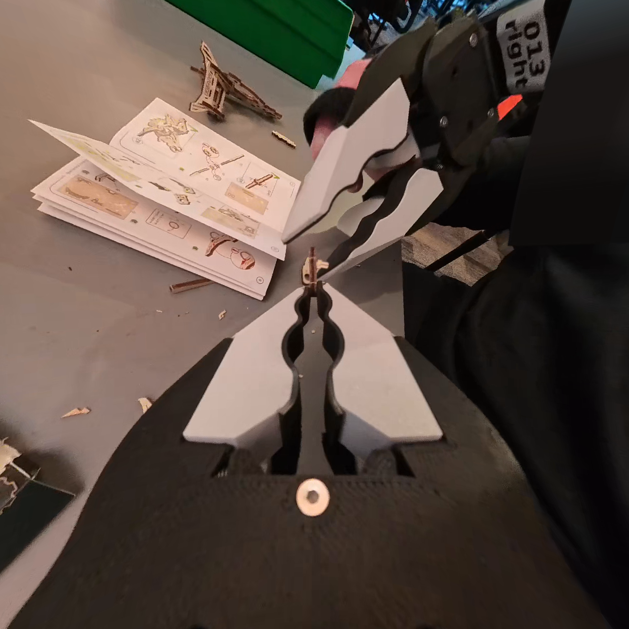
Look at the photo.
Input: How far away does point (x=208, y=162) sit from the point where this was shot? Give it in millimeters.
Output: Around 268 millimeters
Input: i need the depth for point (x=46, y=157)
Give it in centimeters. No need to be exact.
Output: Around 20 centimeters
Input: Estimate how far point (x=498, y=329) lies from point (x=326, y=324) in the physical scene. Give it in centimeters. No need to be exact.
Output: Around 21 centimeters
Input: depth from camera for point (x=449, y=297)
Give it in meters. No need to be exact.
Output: Around 0.35 meters
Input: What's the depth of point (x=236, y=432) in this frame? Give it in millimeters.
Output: Around 64 millimeters
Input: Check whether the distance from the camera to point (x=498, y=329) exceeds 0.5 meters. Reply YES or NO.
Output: NO
